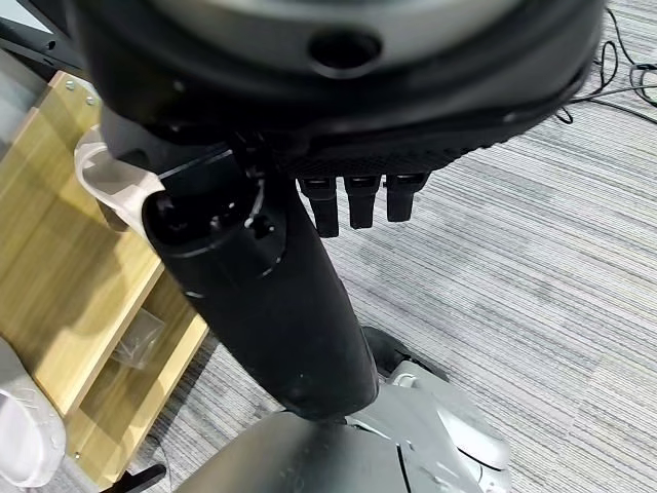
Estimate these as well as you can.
Q1. Camera-to-surface at column 268, row 78 range?
(A) 3.3 cm
(B) 4.7 cm
A1. B

Q2. Which lies at a shorter distance from the camera: the surface at column 280, row 371 or the surface at column 206, row 173?
(A) the surface at column 206, row 173
(B) the surface at column 280, row 371
A2. A

Q3. how far between the surface at column 268, row 78 and the surface at column 218, row 228
(A) 5.1 cm
(B) 2.8 cm
(C) 1.6 cm
(D) 0.9 cm
A3. B

Q4. Camera-to-surface at column 218, row 228 range?
(A) 6.0 cm
(B) 3.1 cm
(C) 1.6 cm
(D) 0.8 cm
A4. A

